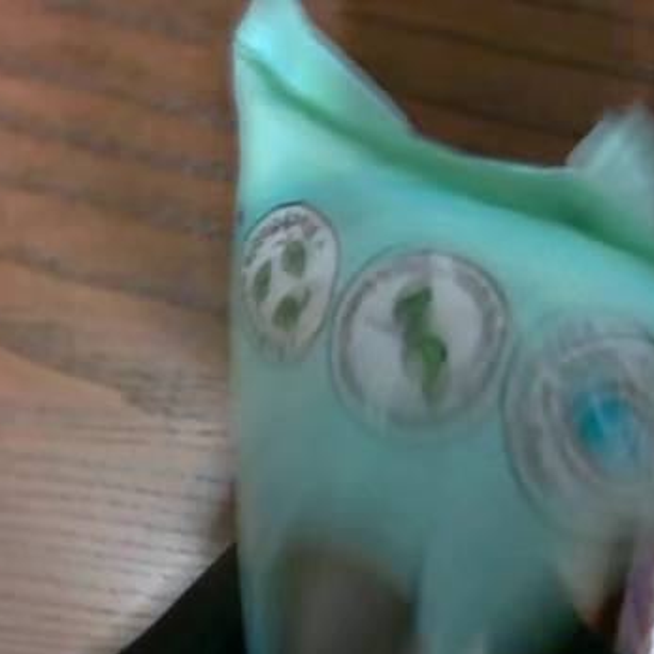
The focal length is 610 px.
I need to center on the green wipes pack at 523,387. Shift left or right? Right, no doubt.
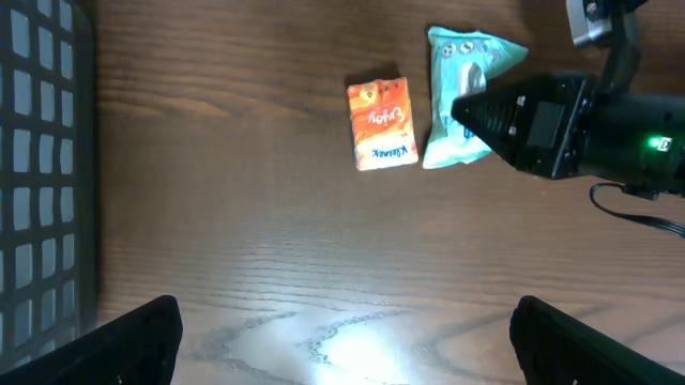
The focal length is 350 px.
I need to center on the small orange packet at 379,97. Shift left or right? Right, no doubt.
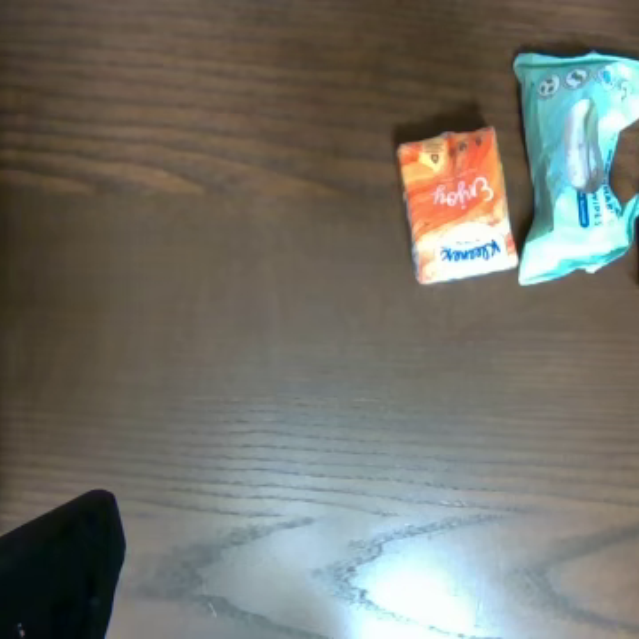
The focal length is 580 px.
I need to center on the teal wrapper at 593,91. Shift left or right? Right, no doubt.
